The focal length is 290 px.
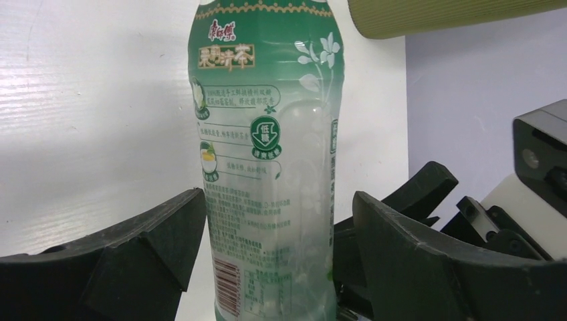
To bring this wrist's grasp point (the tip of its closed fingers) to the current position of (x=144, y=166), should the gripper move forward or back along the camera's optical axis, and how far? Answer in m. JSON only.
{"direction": "forward", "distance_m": 0.102}

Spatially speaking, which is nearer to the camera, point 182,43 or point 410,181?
point 410,181

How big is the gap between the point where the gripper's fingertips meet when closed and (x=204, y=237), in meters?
0.178

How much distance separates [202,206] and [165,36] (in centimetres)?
18.5

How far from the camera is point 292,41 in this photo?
0.100 metres

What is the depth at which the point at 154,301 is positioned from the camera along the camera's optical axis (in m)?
0.095

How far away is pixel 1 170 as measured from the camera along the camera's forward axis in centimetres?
19.0

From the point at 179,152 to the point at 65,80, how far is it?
10.0 cm

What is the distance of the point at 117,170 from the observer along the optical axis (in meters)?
0.236

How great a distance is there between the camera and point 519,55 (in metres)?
0.507

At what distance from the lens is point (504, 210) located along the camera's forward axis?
0.530ft

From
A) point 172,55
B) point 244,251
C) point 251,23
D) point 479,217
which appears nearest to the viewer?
point 251,23

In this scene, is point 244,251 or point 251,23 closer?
point 251,23

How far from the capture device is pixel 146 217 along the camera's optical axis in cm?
10.1

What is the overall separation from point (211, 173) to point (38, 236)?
17.6 centimetres

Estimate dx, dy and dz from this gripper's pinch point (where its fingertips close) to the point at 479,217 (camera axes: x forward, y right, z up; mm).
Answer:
(16, 115, -14)

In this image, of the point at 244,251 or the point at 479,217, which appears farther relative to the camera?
the point at 479,217

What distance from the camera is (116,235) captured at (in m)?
0.086

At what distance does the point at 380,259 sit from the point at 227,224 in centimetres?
6.3

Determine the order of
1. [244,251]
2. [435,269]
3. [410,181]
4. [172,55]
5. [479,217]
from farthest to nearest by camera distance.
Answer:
[172,55] → [410,181] → [479,217] → [244,251] → [435,269]

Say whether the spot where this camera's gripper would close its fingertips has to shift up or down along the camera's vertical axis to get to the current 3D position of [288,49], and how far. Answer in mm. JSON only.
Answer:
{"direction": "up", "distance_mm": 56}

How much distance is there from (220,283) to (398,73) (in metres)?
0.541

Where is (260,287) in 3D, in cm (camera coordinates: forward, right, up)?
(12.5, -1.2, -5.3)

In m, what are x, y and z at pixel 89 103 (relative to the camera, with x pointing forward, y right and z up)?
(0.220, -0.152, 0.046)

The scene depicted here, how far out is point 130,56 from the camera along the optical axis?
237 millimetres

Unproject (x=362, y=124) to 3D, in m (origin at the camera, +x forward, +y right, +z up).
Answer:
(0.482, 0.124, 0.065)

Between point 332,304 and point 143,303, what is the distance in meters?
0.094
